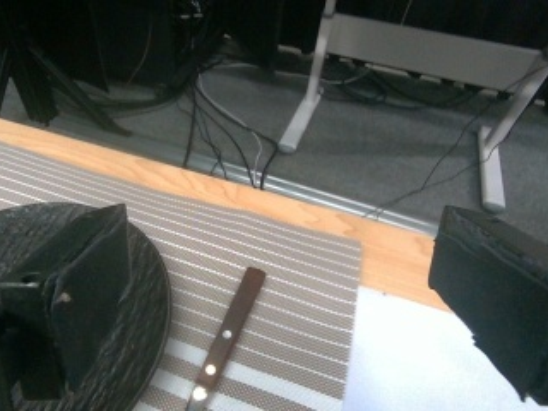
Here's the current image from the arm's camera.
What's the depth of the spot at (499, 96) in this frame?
The spot at (499, 96) sits about 1.90 m away.
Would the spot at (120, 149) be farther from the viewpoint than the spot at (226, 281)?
yep
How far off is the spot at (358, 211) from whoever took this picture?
About 1.27 m.
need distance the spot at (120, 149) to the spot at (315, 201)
0.75 m
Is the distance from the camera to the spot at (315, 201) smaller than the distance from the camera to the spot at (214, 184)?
nope
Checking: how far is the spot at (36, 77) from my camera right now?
Looks like 1.31 m.
